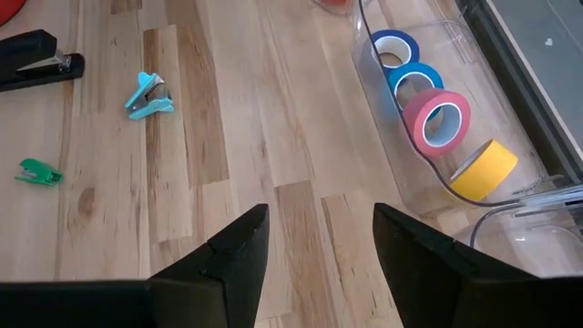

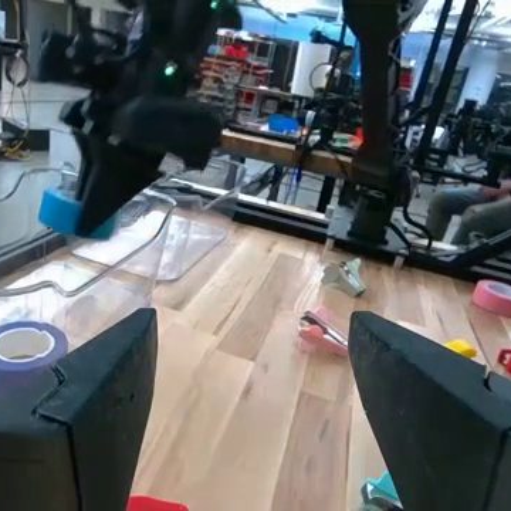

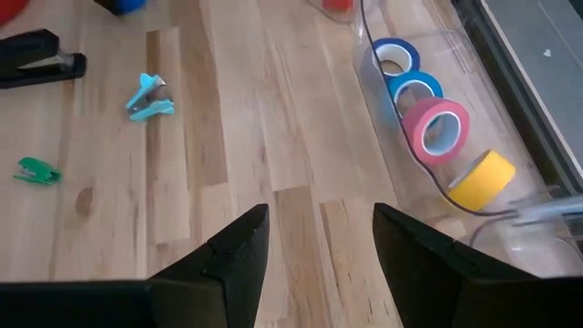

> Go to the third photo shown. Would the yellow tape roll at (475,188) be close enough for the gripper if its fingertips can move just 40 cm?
yes
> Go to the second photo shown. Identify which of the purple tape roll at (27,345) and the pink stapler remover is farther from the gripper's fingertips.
the pink stapler remover
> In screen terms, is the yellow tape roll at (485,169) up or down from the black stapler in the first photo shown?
down
